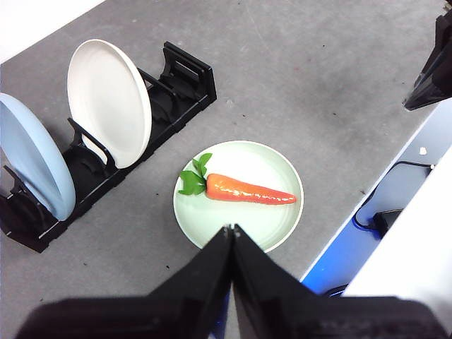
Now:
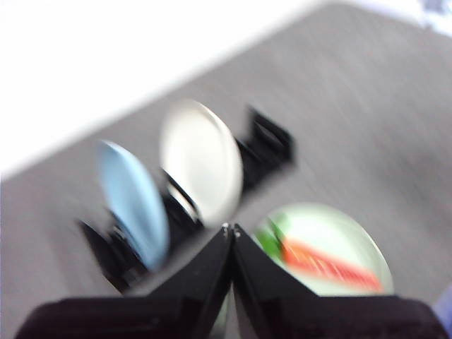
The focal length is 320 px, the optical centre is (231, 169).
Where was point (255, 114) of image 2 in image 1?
[169, 44]
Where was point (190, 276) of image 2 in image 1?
on the gripper
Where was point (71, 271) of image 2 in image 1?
out of view
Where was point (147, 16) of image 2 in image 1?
out of view
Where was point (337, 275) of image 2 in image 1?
[261, 206]
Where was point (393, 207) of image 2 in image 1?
[314, 136]
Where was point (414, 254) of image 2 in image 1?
[332, 178]
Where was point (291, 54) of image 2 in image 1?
out of view
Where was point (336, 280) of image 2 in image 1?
[261, 210]
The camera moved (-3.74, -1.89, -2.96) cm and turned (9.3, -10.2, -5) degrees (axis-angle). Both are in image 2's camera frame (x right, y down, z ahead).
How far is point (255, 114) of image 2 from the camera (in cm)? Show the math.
In image 1: (169, 44)
Lens distortion: small
Corrected for the turn = (169, 44) rotated by (-9.3, 10.2, 5) degrees = (237, 100)
Shift in x = 237 - 255 = -18 px
Pixels from centre = 237 - 231 = 6 px
Depth = (focal length * move right - pixels from centre * move ahead) / shift = (320 * (-3.74) - 6 * (-2.96)) / (-18) = (-1196.8 - (-17.76)) / (-18) = -1179.04 / (-18) = 65.5 cm
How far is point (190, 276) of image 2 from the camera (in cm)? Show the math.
In image 1: it moves with the camera, so can't triangulate
Depth by eye ≈ 8.8 cm
